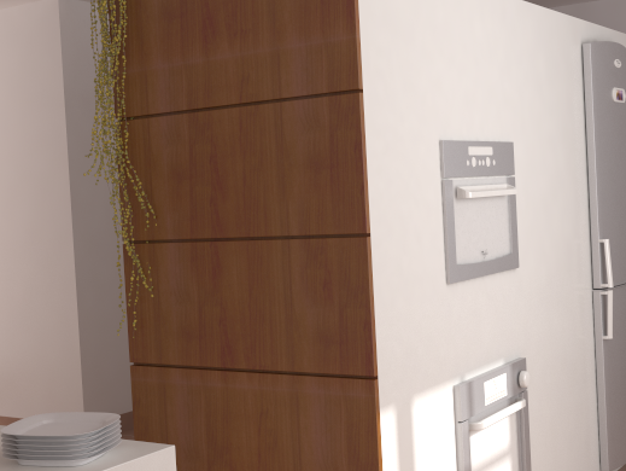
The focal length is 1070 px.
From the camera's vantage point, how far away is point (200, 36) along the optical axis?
3252mm

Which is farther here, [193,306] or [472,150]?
[472,150]

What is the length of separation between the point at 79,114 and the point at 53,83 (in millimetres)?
219

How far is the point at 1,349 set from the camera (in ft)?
20.5

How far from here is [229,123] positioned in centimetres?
322

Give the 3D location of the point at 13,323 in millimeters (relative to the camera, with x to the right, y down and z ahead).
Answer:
(-1762, 517, 6174)

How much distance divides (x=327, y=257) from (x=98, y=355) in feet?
10.8

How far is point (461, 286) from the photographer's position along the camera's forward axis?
355 cm

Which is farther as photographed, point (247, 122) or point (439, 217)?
point (439, 217)

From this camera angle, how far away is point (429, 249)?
11.0 feet

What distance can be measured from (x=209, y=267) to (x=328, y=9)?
86 centimetres

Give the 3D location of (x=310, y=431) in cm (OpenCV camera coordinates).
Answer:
(-1, 57, 314)

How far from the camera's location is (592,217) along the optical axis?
186 inches

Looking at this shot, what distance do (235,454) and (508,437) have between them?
107 centimetres

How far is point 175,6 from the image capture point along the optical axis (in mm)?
3294

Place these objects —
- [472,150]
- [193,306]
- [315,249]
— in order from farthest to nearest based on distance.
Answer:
[472,150]
[193,306]
[315,249]

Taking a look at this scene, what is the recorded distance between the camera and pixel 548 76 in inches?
170

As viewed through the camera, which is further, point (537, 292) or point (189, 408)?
point (537, 292)

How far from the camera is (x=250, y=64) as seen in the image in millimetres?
3166

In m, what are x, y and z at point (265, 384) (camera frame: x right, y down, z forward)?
(-0.14, 0.45, 3.21)

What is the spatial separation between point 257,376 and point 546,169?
166 cm

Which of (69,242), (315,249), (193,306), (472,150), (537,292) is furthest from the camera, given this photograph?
(69,242)

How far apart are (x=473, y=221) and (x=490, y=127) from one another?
379 millimetres
